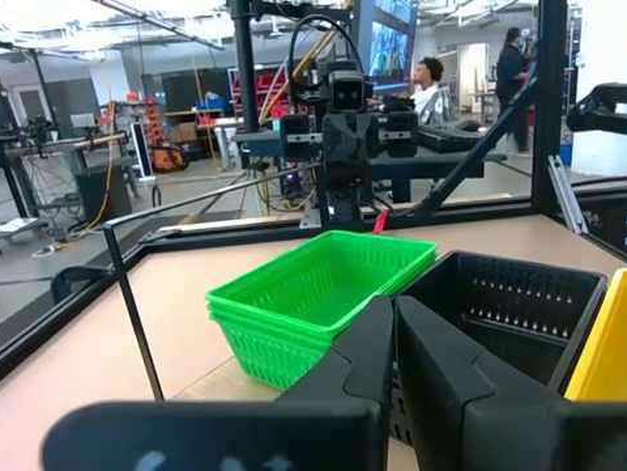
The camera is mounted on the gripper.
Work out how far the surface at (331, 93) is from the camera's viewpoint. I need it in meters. 0.545 m
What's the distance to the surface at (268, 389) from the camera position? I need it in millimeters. 339 mm
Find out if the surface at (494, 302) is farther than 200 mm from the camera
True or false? True
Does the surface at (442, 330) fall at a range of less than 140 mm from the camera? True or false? True
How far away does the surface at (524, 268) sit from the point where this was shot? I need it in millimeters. 308 mm
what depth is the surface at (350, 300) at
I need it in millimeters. 425 mm
